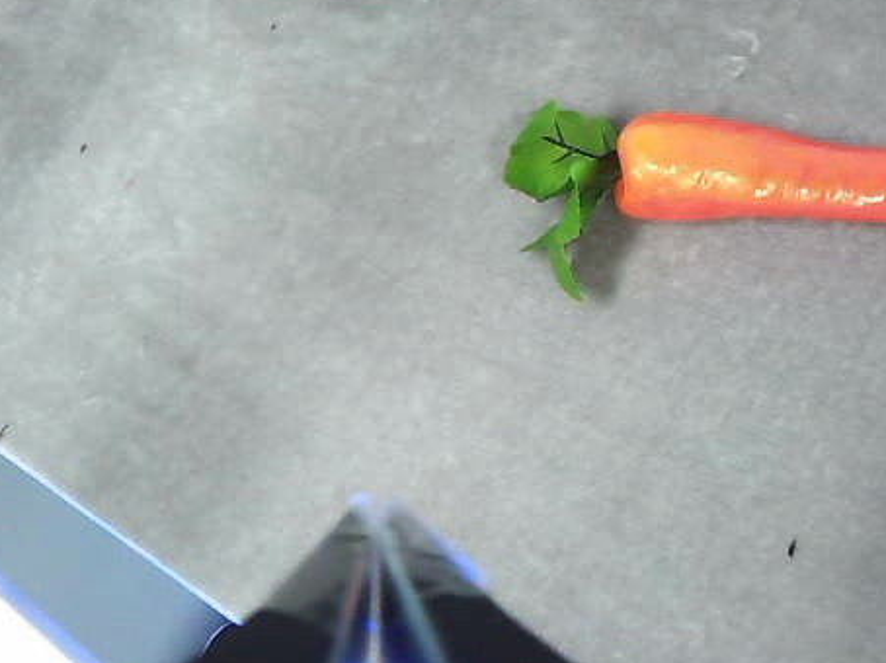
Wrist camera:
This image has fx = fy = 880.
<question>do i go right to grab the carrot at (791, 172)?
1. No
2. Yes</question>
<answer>2</answer>
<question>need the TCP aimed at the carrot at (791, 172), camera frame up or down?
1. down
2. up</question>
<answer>2</answer>
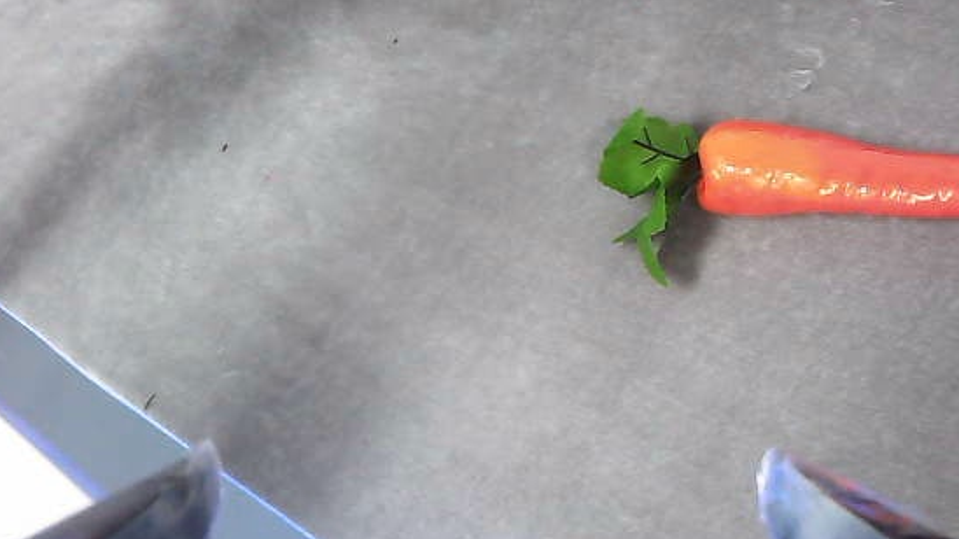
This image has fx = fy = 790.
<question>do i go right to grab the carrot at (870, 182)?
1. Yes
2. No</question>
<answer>1</answer>
